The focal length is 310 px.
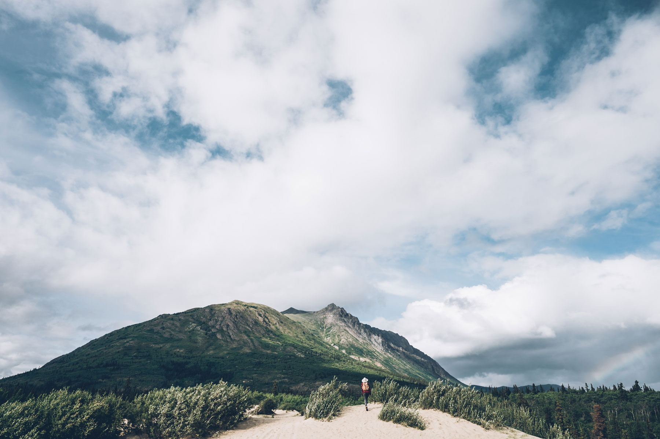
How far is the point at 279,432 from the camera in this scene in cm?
1925

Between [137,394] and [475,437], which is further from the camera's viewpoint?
[137,394]

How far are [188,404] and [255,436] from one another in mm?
5091

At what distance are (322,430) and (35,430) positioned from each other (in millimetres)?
14966

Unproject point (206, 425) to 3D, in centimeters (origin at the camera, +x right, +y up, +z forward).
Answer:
(-794, -1321, 2012)

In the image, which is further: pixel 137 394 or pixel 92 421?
pixel 137 394

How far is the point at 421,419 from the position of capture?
19.8 meters

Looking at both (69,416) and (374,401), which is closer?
(69,416)

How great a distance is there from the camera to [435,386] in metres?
26.0

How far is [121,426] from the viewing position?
19672mm

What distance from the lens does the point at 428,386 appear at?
84.7 feet

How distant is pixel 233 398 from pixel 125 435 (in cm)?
659

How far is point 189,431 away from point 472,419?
18364 millimetres

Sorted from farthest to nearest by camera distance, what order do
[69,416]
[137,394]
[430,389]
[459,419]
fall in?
[137,394] → [430,389] → [459,419] → [69,416]

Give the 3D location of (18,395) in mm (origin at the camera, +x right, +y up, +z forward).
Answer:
(-22091, -12510, 22266)

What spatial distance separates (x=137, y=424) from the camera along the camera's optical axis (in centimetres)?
1994

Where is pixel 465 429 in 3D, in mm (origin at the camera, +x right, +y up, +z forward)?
(8385, -12991, 19406)

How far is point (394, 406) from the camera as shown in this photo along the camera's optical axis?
20953 mm

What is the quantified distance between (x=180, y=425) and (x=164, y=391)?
176 inches

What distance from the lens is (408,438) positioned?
1736 cm

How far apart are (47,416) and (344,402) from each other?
2104 centimetres

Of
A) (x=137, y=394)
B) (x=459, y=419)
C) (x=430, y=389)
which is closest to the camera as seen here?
(x=459, y=419)

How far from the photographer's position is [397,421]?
19828 mm
